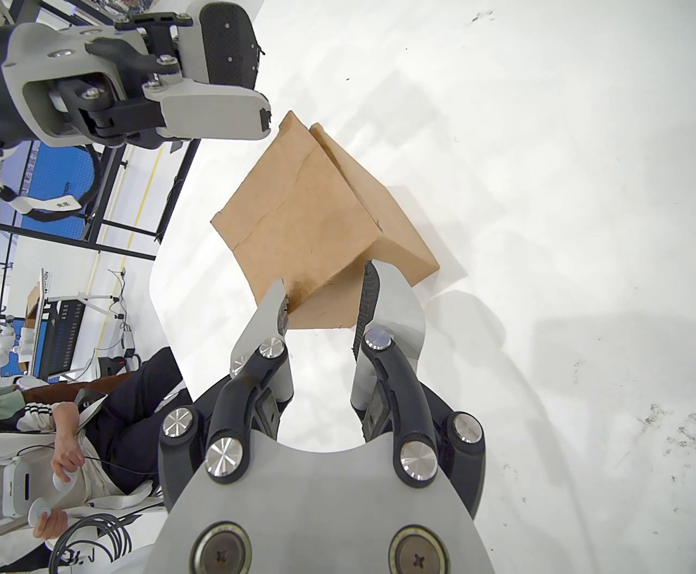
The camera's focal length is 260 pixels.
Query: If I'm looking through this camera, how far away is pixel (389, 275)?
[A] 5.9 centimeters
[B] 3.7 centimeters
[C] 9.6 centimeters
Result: C
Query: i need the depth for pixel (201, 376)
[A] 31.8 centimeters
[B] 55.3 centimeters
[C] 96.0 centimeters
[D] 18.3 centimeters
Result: A
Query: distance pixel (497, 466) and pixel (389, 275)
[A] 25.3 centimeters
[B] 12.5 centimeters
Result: B
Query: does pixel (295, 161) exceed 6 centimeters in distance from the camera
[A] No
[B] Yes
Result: B
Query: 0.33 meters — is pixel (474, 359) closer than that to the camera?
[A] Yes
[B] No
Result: A
